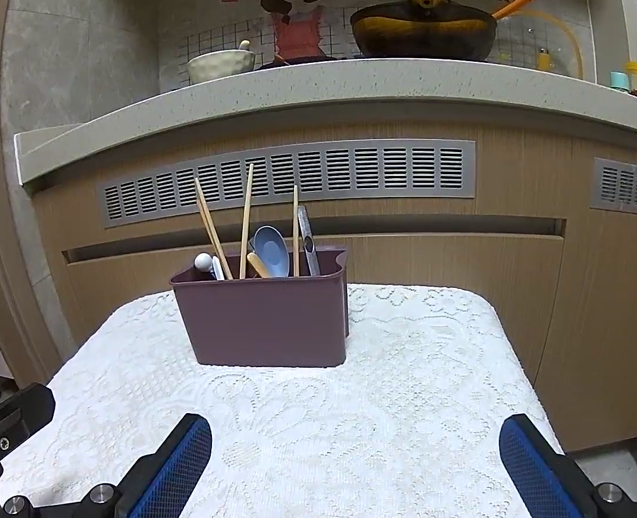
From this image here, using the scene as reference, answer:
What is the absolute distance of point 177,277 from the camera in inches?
15.10

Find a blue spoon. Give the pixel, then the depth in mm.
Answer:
(271, 250), 406 mm

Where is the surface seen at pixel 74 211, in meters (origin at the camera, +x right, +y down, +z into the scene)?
(-0.455, -0.106, 0.554)

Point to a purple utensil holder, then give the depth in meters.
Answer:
[268,320], 0.357 meters

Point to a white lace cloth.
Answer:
(358, 442)

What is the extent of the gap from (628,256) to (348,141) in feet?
1.607

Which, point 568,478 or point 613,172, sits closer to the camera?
point 568,478

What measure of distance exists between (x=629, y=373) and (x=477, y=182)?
0.527 m

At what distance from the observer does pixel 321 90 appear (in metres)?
0.420

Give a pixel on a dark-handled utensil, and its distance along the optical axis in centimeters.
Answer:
(308, 241), 40.5 centimeters

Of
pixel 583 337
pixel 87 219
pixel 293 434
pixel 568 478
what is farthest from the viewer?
pixel 87 219

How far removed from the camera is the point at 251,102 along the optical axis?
1.431 feet

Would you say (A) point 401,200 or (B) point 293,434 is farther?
(A) point 401,200

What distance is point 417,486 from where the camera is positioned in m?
0.216

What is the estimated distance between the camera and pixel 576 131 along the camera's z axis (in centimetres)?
39.7

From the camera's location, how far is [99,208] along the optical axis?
0.544 meters

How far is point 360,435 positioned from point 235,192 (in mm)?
370

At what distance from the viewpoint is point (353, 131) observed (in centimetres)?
45.6

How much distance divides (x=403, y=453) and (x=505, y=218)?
368mm

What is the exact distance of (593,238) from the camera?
0.439 m

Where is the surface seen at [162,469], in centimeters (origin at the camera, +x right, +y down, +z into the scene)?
(-4.2, 5.2, 7.4)
